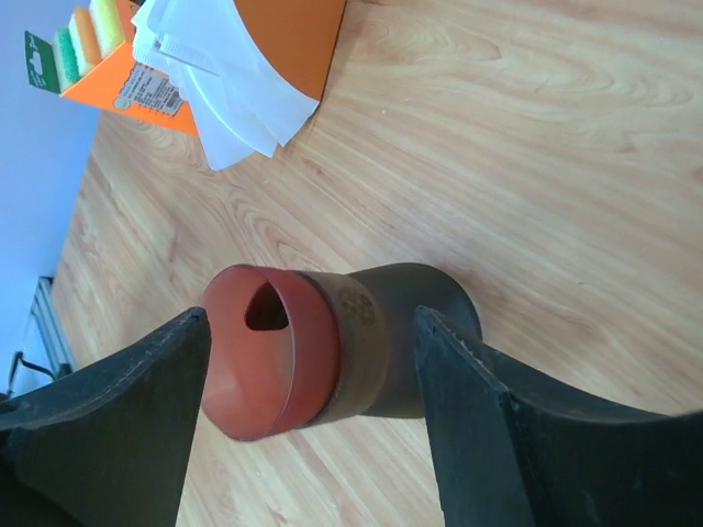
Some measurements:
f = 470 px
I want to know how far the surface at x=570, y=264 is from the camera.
23.6 cm
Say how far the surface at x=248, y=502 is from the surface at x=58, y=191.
61.5 cm
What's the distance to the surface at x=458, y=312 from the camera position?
26.0 cm
